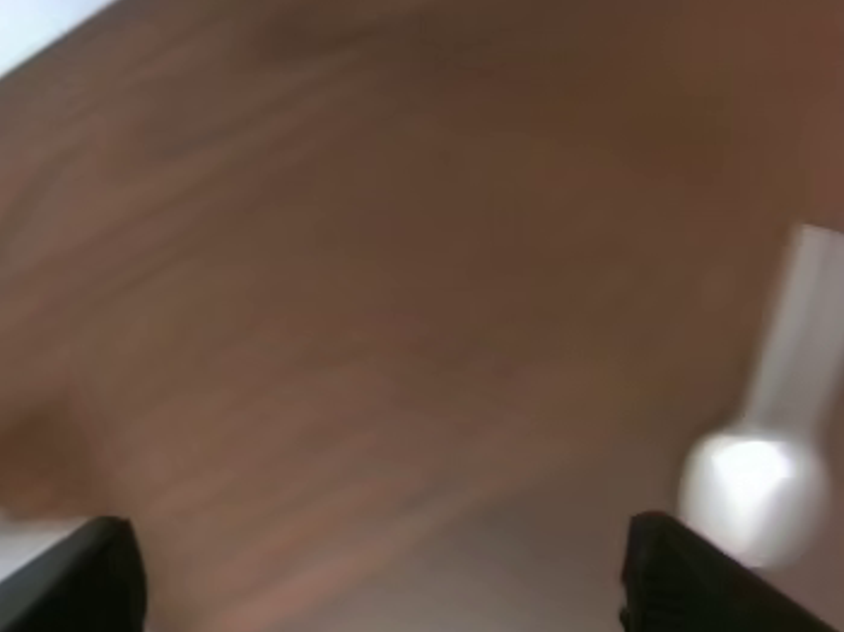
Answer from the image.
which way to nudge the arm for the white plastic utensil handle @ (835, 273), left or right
right
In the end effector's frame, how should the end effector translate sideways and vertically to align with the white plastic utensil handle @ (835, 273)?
22.3 cm to the right, then 7.7 cm down
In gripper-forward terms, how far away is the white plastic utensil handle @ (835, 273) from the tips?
roughly 27.4 cm
